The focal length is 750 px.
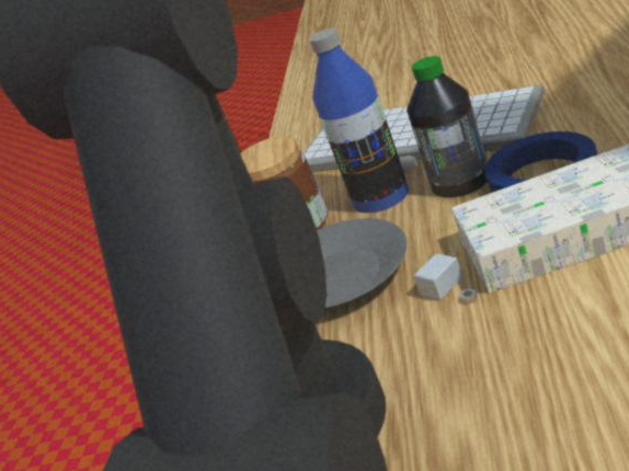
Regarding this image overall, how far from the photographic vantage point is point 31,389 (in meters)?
1.960

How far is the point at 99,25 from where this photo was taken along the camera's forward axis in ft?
1.290

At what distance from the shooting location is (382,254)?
2.464 ft

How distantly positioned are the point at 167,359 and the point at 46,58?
18.4 centimetres

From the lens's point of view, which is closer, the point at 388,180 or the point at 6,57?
the point at 6,57

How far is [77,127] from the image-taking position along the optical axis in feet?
1.314

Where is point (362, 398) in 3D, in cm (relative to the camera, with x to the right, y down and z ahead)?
(3.5, 11.9, 55.0)

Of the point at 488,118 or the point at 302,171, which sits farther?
the point at 488,118

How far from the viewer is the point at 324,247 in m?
0.796

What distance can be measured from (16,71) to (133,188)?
0.109m

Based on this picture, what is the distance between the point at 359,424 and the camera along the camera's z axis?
1.164 ft

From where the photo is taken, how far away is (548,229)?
0.634m

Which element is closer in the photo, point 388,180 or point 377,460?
point 377,460

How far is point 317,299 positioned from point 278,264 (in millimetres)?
67

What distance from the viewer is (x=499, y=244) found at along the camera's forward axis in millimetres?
640

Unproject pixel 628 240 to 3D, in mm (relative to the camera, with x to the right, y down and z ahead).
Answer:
(265, 4, 641)

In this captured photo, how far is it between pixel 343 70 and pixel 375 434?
18.70 inches
